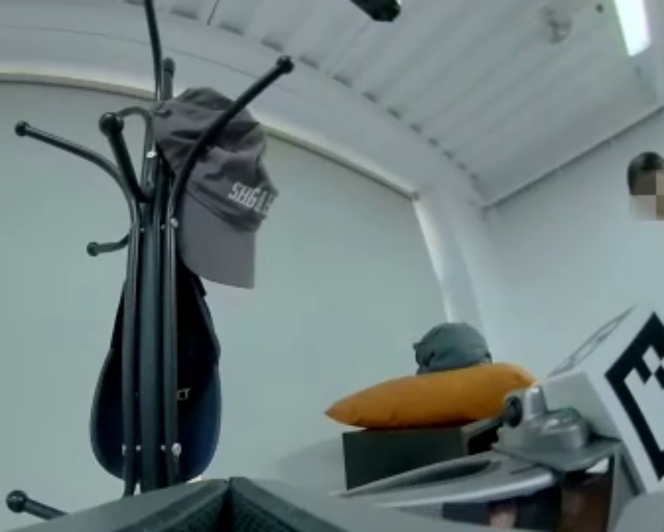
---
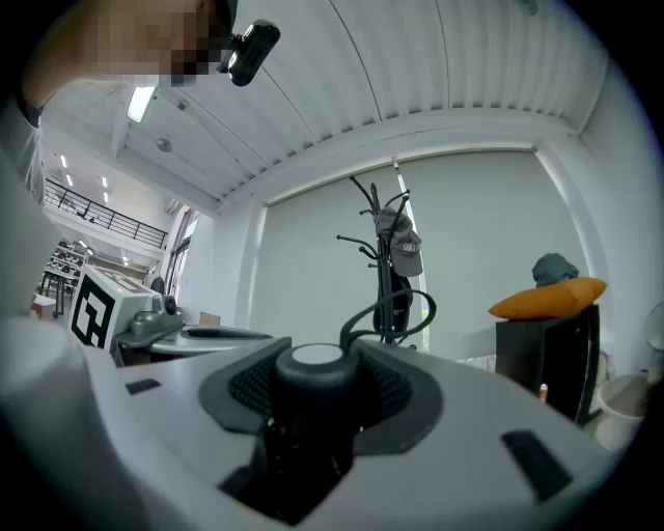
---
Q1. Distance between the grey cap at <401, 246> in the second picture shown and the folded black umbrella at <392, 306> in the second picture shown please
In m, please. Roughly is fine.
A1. 0.21

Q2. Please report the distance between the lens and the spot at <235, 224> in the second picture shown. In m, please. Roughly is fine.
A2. 1.89

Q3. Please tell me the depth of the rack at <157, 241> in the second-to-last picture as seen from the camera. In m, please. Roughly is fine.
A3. 0.29

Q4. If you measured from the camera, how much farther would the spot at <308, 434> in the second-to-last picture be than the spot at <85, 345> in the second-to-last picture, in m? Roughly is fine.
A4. 0.37

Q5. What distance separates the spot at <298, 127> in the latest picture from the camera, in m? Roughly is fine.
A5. 1.30

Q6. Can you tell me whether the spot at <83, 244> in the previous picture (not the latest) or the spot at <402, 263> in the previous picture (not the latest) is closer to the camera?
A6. spot at <83, 244> in the previous picture (not the latest)

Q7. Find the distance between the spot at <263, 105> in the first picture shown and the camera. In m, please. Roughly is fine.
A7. 1.54

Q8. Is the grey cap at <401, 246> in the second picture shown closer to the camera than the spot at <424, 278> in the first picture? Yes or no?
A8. yes

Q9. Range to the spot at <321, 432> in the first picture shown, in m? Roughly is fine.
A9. 1.03

